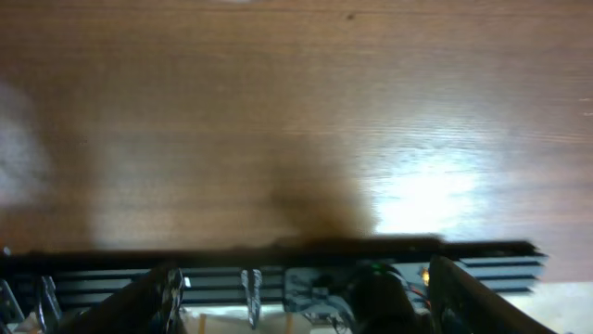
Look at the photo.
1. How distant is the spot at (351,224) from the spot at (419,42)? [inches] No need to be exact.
8 inches or so.
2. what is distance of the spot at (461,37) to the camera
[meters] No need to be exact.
0.27 meters, roughly.
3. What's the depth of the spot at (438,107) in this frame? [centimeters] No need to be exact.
Depth: 29 centimeters.
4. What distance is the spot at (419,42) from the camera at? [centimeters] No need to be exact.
27 centimeters, roughly.
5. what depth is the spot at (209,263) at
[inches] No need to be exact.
14 inches or so.
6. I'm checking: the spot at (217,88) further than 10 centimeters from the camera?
Yes.
